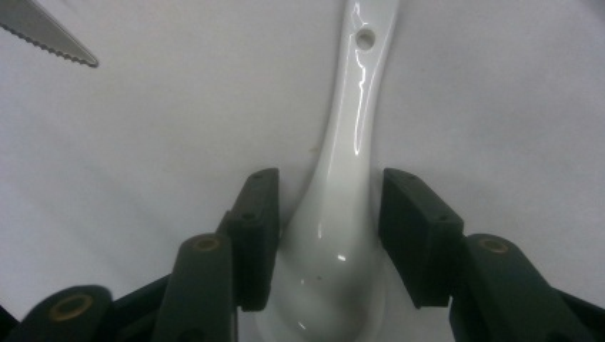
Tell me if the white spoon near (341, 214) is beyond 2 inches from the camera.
Yes
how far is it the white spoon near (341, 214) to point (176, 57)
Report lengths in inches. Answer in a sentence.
My estimate is 3.1 inches.
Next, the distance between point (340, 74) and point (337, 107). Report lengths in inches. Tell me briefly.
Roughly 0.4 inches in a straight line.
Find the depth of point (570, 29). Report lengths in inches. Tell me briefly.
Estimated at 4.1 inches.
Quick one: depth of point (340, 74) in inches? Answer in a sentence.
It's roughly 4.2 inches from the lens.
